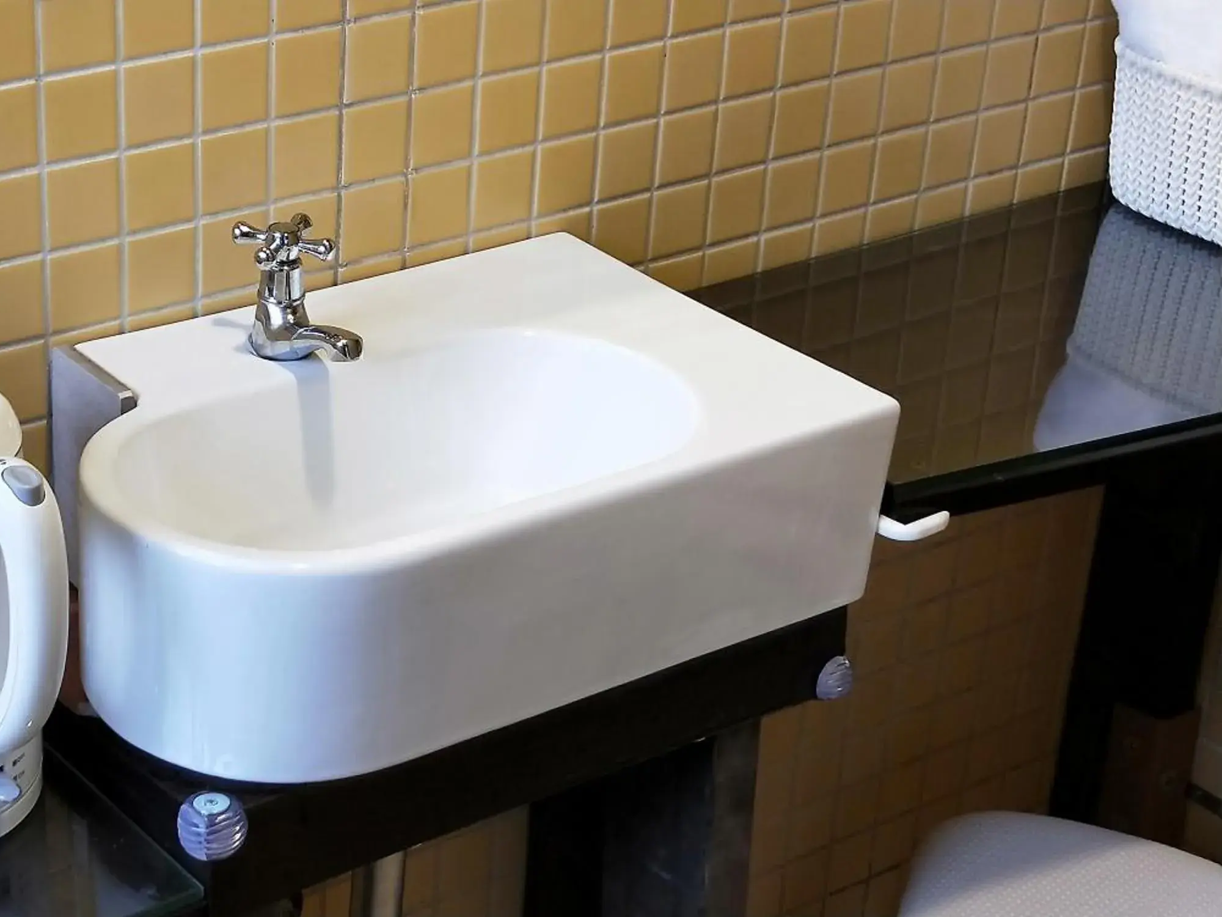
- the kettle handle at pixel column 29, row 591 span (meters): 0.14
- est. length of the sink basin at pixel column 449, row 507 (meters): 0.45
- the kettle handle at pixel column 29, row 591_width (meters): 0.03
